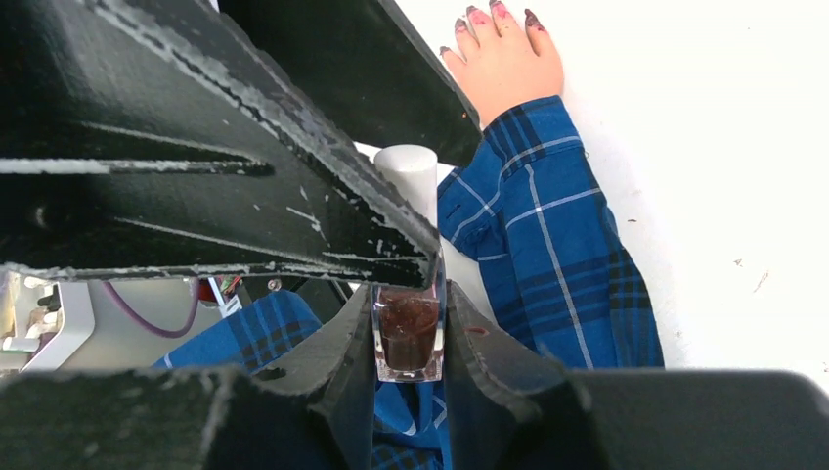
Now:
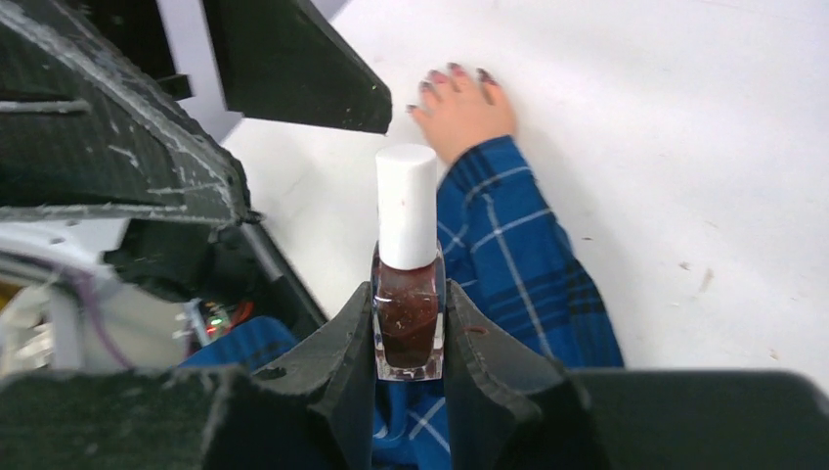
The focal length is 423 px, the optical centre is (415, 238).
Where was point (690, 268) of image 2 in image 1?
[744, 264]
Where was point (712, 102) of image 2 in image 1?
[800, 73]
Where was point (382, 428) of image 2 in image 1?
[409, 421]
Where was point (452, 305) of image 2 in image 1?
on the gripper
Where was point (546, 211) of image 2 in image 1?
[596, 190]
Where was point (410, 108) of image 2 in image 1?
[443, 50]
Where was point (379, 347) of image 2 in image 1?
moved
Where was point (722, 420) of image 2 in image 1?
on the gripper
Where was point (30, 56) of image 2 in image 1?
moved
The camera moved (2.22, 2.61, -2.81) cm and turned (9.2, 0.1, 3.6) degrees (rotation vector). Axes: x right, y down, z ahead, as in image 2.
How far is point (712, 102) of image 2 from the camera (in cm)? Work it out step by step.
Match in image 1: (800, 73)
Lens distortion: small
Without the rotation = (800, 73) rotated by (-9.2, -0.1, -3.6) degrees = (771, 125)
Shift in x = 771 - 712 = 59 px
Pixels from centre = 771 - 415 = 356 px
Depth = (focal length × move right - pixels from centre × move ahead) / shift = (423 × 2.22 - 356 × (-2.81)) / 59 = (939.06 - (-1000.36)) / 59 = 1939.42 / 59 = 32.9 cm
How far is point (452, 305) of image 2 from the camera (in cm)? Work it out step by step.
Match in image 1: it moves with the camera, so can't triangulate
Depth ≈ 11.5 cm
